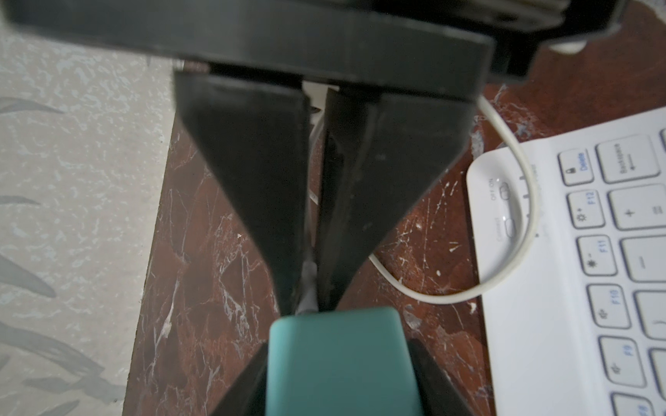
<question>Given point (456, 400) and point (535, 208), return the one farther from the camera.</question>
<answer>Point (535, 208).</answer>
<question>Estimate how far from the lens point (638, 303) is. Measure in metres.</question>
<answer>Approx. 0.085 m.</answer>
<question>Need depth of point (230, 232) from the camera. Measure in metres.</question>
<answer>Approx. 0.273 m.</answer>
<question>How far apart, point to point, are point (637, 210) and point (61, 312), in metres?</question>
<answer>Approx. 0.560 m.</answer>
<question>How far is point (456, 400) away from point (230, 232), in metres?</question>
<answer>Approx. 0.250 m.</answer>
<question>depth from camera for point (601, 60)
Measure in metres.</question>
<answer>Approx. 0.106 m.</answer>
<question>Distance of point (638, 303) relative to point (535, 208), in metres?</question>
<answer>Approx. 0.042 m.</answer>
